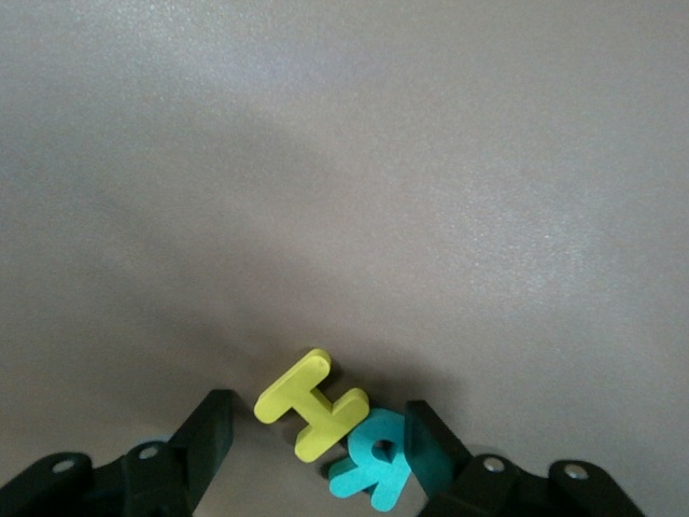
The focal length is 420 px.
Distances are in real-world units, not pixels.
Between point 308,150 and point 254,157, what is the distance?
18mm

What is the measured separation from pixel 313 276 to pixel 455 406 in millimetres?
70

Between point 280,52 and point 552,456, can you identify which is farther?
point 552,456

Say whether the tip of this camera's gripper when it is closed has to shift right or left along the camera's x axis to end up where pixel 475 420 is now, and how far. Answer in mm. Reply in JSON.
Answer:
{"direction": "right", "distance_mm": 57}

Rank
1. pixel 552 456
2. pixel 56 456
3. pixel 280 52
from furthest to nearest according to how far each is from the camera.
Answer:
pixel 552 456 > pixel 280 52 > pixel 56 456

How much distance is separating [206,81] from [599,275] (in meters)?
0.147

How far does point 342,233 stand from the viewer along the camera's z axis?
0.140 m

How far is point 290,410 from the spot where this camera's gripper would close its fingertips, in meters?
0.020

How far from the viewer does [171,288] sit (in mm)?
142

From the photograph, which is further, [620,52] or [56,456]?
[620,52]

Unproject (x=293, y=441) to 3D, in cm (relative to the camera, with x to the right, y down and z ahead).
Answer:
(-2.0, 6.5, 15.2)

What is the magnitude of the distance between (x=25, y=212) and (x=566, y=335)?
190mm

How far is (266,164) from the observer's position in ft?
0.446

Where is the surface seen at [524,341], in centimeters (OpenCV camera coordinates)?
(6.3, 2.8, 14.8)

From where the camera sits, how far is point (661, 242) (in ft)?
0.472

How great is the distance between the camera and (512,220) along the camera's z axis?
141 millimetres

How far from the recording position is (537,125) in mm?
136

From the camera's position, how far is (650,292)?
0.147m

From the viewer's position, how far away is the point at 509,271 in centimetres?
14.4

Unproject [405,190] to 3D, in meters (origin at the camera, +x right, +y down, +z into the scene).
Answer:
(0.019, -0.024, 0.139)

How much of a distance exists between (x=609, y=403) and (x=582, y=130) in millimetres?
99

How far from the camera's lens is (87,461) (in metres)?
0.105

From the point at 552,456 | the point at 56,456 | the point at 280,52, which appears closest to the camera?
the point at 56,456

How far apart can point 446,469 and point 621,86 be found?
13.1 cm

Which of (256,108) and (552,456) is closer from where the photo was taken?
(256,108)

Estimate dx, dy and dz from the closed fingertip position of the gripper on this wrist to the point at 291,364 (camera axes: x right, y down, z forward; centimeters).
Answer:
(-1.0, -2.7, -1.7)
